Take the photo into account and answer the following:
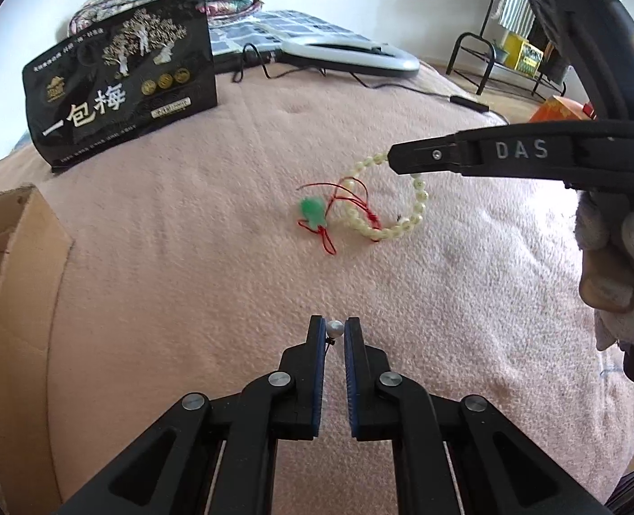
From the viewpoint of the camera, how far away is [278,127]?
25.7 centimetres

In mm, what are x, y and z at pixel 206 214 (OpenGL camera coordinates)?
(-80, 30, -187)

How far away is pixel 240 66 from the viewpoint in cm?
34.7

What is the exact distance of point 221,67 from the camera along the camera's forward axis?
1.111 feet

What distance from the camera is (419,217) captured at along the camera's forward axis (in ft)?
0.640

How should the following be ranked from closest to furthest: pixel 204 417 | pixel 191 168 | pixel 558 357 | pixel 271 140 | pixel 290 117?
1. pixel 204 417
2. pixel 558 357
3. pixel 191 168
4. pixel 271 140
5. pixel 290 117

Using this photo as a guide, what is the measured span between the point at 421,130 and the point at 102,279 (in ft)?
1.119

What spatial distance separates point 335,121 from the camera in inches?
10.69

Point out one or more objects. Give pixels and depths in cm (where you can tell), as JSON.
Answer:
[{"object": "green pendant", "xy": [312, 209], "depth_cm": 19.6}, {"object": "pink blanket", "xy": [196, 286], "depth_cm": 15.6}, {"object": "small pearl earring", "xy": [335, 329]}, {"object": "pale bead bracelet", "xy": [419, 196]}, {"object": "black snack bag", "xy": [120, 83]}]

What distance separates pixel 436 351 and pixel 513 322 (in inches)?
2.79

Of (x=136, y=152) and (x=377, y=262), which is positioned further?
(x=136, y=152)

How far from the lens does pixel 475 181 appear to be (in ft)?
0.774

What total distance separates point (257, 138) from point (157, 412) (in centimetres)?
23.7

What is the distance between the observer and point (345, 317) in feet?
0.501

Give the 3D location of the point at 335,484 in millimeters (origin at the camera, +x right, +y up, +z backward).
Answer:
(7, -111, -102)

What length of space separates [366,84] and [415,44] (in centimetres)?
173.1

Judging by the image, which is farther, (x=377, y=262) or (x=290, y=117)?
(x=290, y=117)

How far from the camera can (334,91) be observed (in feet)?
1.052
